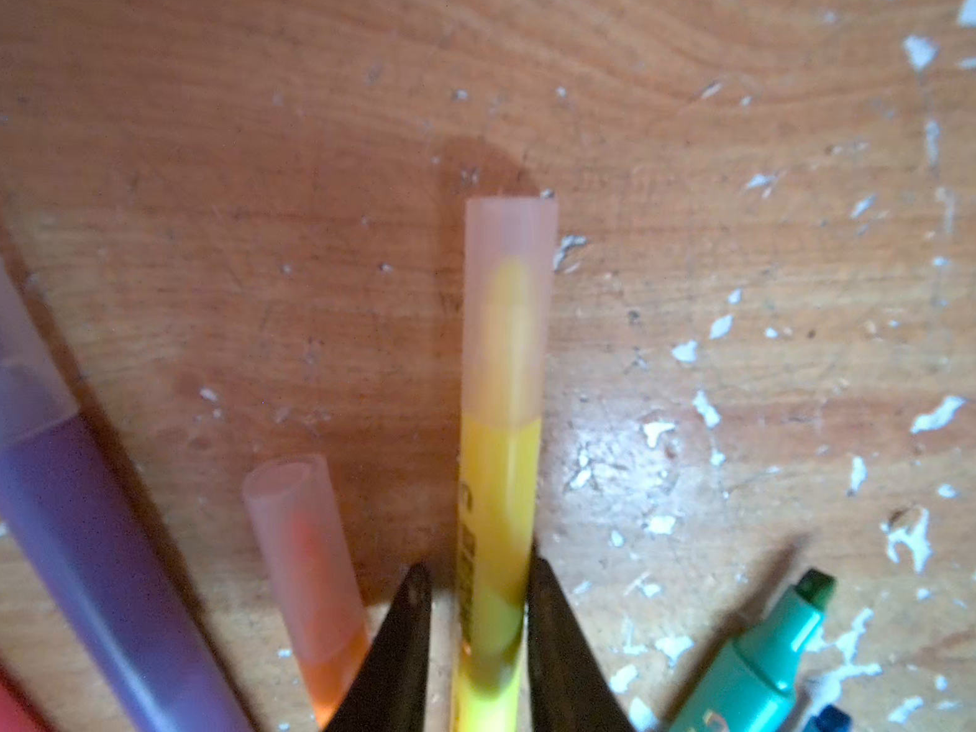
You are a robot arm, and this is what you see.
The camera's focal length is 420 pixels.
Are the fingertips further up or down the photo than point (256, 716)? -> In the photo, the fingertips appear further up.
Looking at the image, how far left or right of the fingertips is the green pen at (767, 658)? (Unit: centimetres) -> Best guess: 6.9 centimetres right.
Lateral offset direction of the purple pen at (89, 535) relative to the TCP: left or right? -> It's left for the purple pen at (89, 535).
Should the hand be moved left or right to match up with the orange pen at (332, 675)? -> Pretty sure it's left.
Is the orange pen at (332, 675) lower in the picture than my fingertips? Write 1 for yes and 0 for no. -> 1.
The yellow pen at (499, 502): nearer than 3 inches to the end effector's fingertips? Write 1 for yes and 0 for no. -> 1
